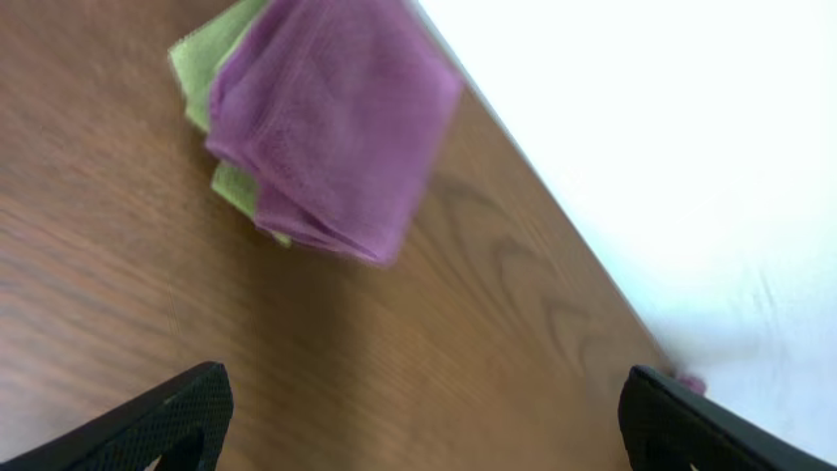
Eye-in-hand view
wrist view, fingers at the purple cloth located at x=335, y=96, up or down?
up

teleop check: sideways distance from claw to the purple cloth located at x=335, y=96? Use m.
left by 0.046 meters

Which way is the green cloth located at x=199, y=54 from the fingertips, left or right, and how far? Use m.
left by 0.119 meters

